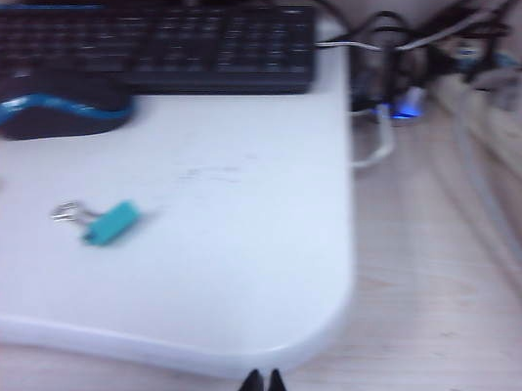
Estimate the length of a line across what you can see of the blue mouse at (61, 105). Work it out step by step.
Physical size ≈ 4.4 cm
Opposite edges: (59, 72), (63, 135)
Size in the image = √((63 − 59)² + (135 − 72)²) = 63 px
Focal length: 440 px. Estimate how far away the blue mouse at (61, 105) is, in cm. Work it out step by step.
Distance from the camera = focal length × physical size ÷ size in the image = 440 × 4.4 ÷ 63 = 30.7 cm
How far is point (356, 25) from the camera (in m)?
0.56
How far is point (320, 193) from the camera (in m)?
0.26
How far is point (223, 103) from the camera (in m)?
0.35
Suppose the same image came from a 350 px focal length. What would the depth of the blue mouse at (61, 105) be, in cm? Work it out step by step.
Distance from the camera = focal length × physical size ÷ size in the image = 350 × 4.4 ÷ 63 = 24.4 cm
